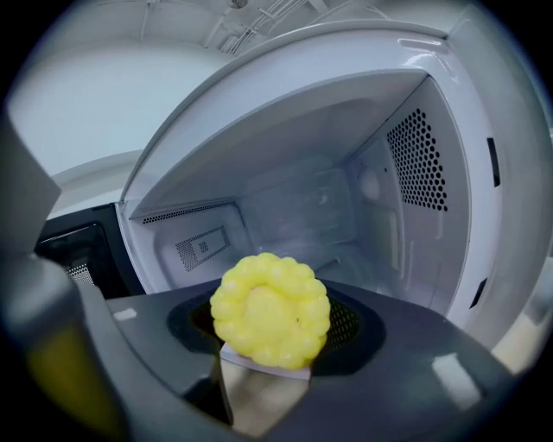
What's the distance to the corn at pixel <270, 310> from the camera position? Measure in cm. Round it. 6 cm
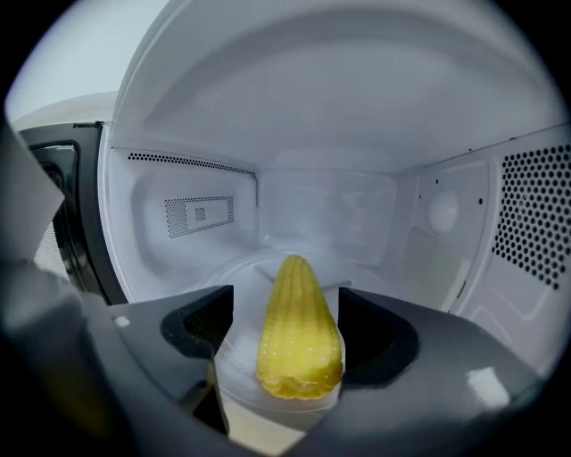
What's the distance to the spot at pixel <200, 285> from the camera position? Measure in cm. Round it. 17 cm
